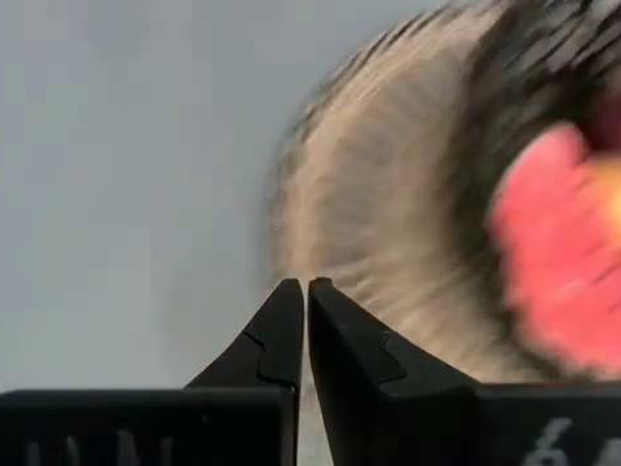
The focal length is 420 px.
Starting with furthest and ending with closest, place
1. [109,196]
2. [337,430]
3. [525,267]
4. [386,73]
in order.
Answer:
[386,73] → [109,196] → [525,267] → [337,430]

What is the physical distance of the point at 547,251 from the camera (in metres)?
0.234

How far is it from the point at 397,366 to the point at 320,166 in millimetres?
232

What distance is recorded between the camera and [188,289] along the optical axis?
0.272m

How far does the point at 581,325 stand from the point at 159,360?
24.5cm

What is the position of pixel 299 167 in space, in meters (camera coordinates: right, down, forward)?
(-0.008, -0.044, 0.284)

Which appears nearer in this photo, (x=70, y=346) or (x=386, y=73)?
(x=70, y=346)

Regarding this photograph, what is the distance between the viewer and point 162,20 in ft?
0.909

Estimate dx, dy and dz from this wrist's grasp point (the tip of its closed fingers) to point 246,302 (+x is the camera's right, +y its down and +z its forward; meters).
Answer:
(-0.044, 0.029, 0.169)

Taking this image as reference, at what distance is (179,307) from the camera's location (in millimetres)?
271

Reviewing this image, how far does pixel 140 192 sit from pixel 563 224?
250 millimetres

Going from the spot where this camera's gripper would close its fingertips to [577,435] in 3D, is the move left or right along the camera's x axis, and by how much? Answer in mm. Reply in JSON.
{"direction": "right", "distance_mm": 22}

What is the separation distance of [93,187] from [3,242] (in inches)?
2.66

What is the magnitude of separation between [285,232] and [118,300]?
11.8cm

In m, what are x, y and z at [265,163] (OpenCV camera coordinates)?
(-0.031, -0.047, 0.285)

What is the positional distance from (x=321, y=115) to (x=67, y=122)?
0.170m

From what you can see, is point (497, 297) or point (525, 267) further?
point (497, 297)

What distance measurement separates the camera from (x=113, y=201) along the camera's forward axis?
266 millimetres

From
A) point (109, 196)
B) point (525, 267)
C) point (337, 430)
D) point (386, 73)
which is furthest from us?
point (386, 73)

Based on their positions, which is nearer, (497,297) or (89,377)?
(89,377)

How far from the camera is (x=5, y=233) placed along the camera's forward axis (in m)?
0.253

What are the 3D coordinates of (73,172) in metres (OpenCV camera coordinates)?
(-0.156, -0.040, 0.262)

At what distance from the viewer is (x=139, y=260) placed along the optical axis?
0.268 meters

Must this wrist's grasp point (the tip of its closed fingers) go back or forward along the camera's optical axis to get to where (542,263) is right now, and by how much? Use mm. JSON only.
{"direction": "forward", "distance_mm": 124}

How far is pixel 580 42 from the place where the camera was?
9.73 inches

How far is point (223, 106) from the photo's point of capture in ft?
0.924

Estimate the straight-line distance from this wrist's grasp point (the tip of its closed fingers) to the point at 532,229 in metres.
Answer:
0.171
